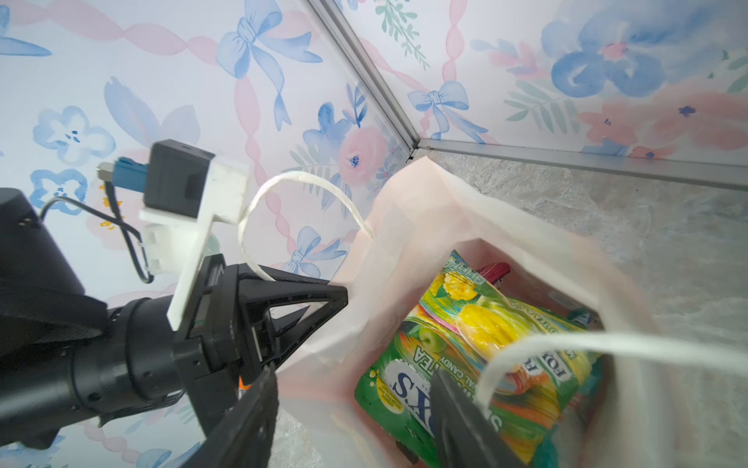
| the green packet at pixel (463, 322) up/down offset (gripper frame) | down by 6.9 centimeters |
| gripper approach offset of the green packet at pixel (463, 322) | 9.8 centimeters |
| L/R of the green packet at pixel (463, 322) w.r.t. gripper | right |
